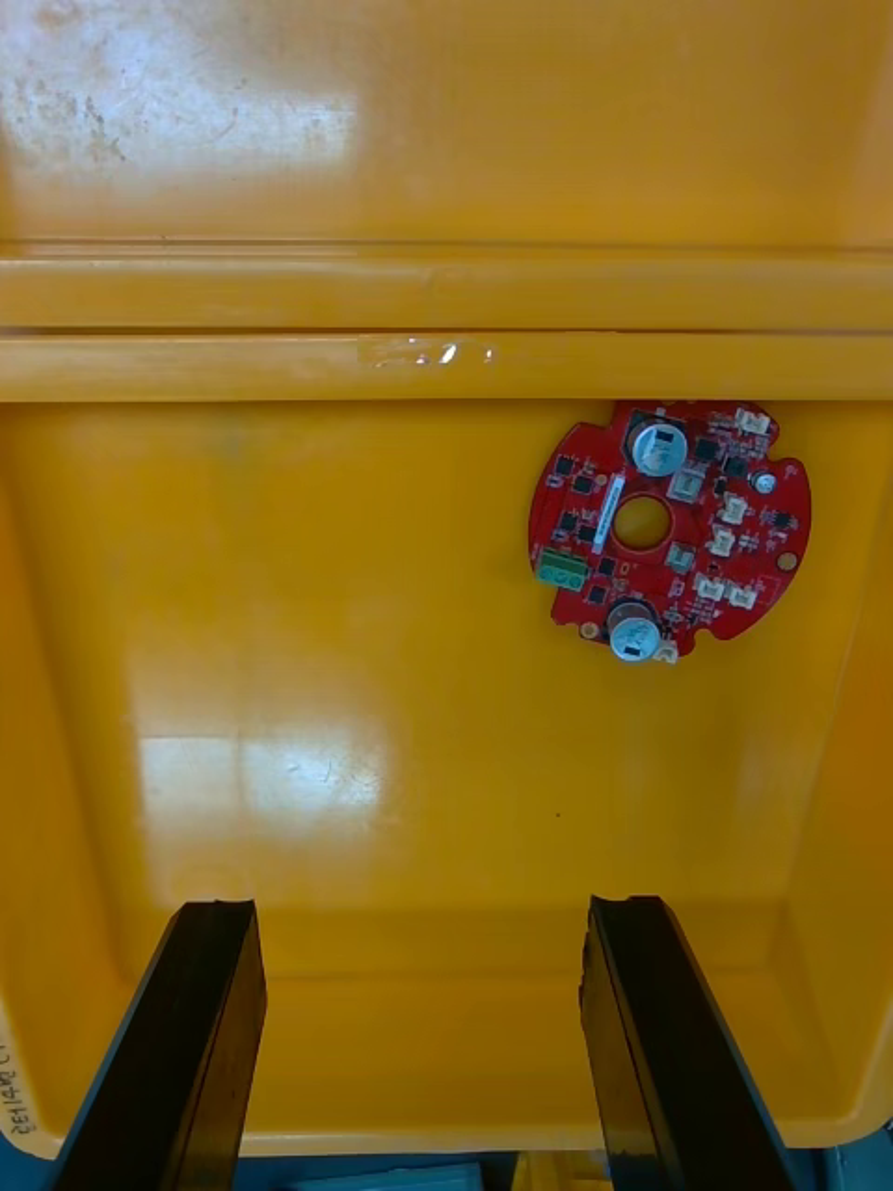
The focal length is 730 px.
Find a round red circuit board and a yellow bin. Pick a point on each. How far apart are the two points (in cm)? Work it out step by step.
Round red circuit board: at (735, 527), depth ≈ 23.9 cm
Yellow bin: at (283, 378), depth ≈ 17.0 cm
Gap in the image plane ≈ 13.8 cm
Depth gap = 23.9 - 17.0 = 6.9 cm
Distance = √(gap in the image plane² + depth gap²) = √(13.8² + 6.9²) = 15.4 cm
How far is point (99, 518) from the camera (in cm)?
24.9
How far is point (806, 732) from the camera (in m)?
0.287
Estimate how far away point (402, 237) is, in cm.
21.7
